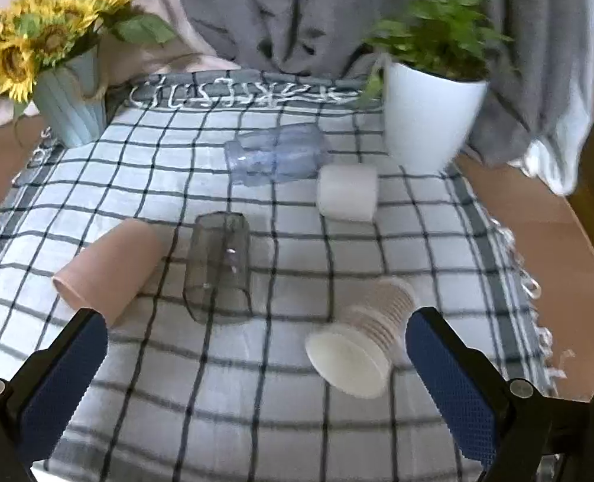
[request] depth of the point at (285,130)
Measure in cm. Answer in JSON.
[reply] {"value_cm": 44.2}
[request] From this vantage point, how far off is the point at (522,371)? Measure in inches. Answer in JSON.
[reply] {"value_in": 12.0}
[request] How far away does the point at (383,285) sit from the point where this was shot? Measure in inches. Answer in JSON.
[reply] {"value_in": 12.4}
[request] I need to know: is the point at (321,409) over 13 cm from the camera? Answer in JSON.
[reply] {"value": true}
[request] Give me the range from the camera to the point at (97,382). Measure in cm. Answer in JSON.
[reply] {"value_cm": 28.6}
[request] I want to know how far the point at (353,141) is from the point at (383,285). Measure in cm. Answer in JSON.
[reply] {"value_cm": 29.3}
